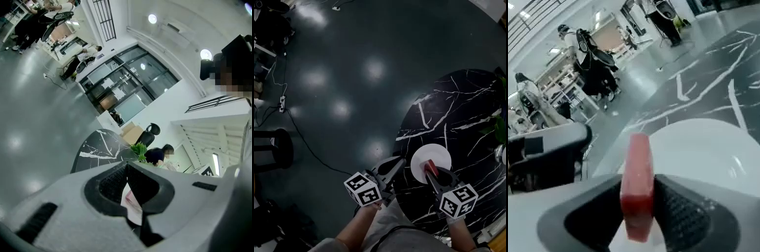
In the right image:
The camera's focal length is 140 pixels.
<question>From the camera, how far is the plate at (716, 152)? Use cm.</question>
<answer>11.5 cm</answer>
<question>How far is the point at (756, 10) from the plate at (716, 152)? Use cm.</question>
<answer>334.4 cm</answer>
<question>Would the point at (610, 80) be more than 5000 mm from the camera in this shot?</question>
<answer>nope</answer>
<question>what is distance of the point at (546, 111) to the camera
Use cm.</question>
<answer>217.3 cm</answer>
